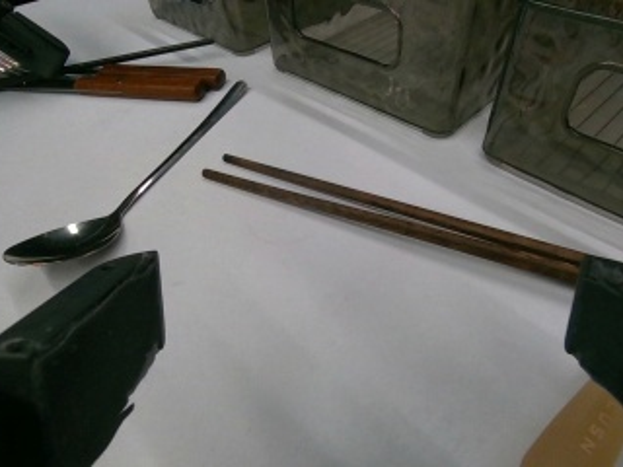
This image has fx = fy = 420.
* **the metal spoon at 106,228 distance from the spot at 588,166 (centimetres):** 21.9
* **camera-to-metal spoon at 106,228 distance (centimetres):** 20.1
* **3D distance between the spot at 555,154 and the spot at 244,117 (centimetres):** 17.6
* **estimated 3D distance, the spot at 398,442 to the spot at 333,427 (centimetres):** 2.0
* **depth reading for the spot at 588,166 (centimetres):** 17.9
